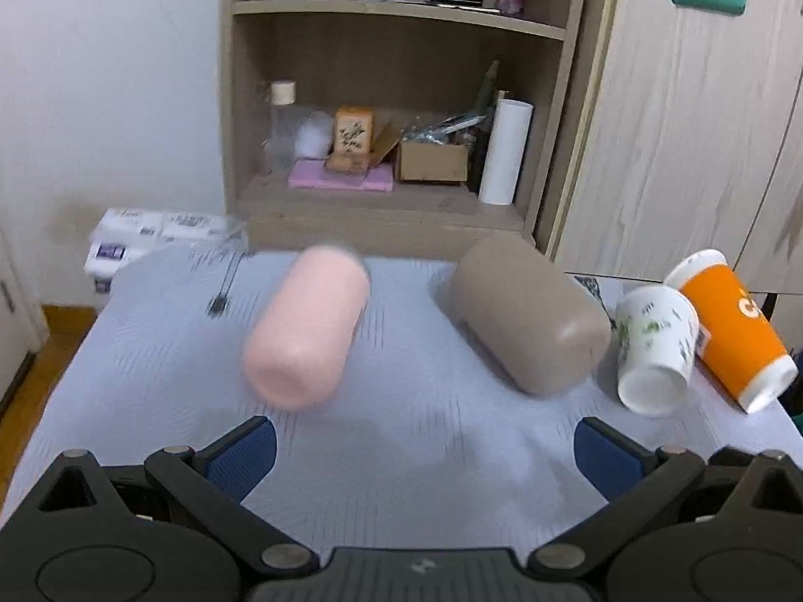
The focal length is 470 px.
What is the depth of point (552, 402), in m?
0.304
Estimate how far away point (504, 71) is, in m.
0.778
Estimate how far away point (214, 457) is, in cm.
10.3
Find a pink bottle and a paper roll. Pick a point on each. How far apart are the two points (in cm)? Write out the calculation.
Pink bottle: at (297, 347), depth ~ 24.3 cm
Paper roll: at (509, 132), depth ~ 68.2 cm
Offset across the image ~ 36.2 cm
Depth offset = 68.2 - 24.3 = 43.9 cm
Straight-line distance = sqrt(offset across the image**2 + depth offset**2) = sqrt(36.2**2 + 43.9**2) = 56.9 cm
